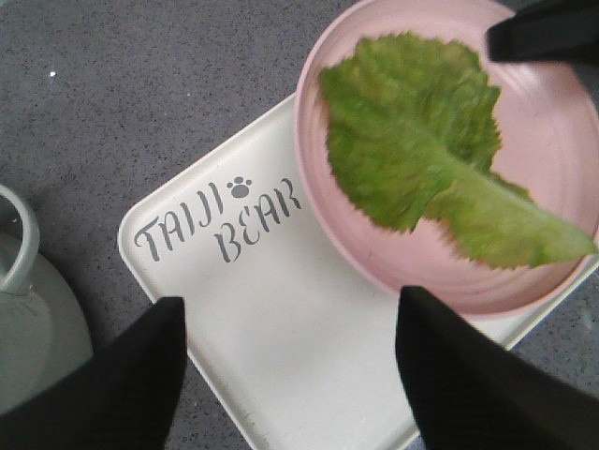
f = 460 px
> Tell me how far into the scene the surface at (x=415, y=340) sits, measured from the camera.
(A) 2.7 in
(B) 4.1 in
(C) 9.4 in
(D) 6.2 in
B
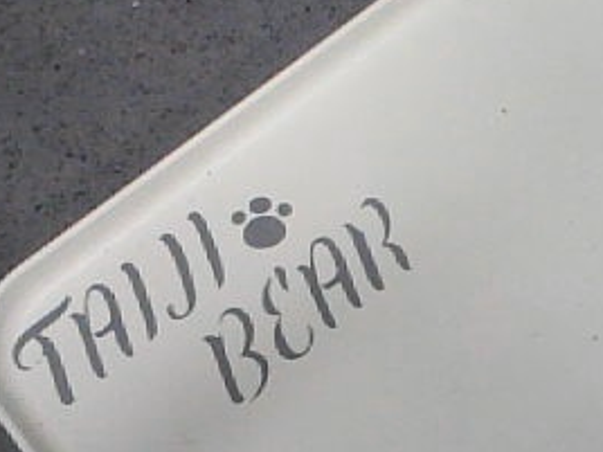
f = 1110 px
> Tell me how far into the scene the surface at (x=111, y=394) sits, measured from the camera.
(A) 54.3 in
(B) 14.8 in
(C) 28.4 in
B
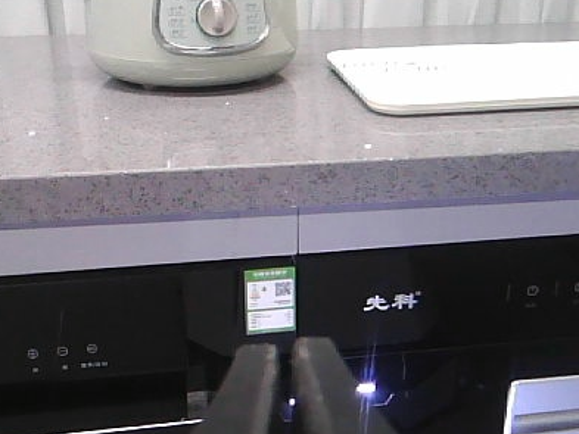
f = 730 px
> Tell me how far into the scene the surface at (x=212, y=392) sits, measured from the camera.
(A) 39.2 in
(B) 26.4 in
B
